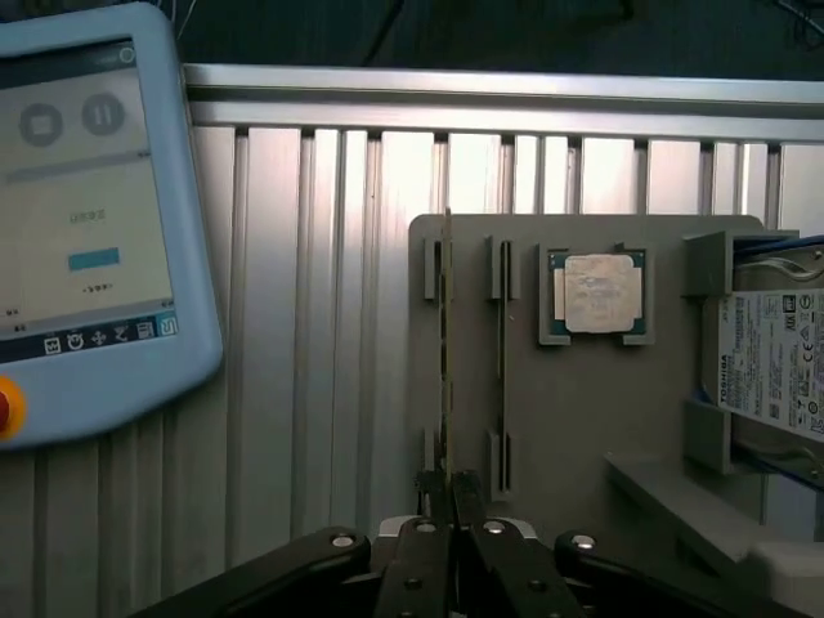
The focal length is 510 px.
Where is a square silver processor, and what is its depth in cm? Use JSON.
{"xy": [599, 289], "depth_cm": 28.0}
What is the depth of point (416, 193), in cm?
30.2
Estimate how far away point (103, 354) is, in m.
0.268
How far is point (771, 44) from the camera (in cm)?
110.8
